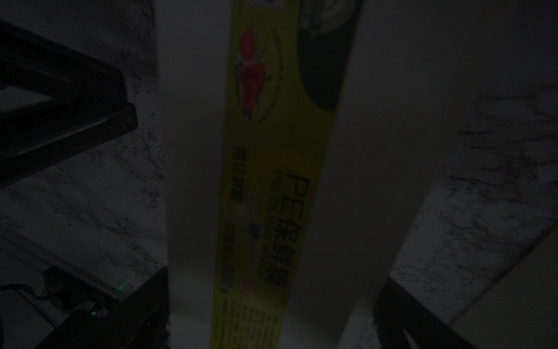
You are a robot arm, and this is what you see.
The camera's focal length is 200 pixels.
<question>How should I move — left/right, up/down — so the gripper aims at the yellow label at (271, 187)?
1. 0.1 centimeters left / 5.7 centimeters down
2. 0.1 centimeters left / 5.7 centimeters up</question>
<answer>2</answer>
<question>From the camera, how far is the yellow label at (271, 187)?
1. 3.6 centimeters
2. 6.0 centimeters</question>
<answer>2</answer>
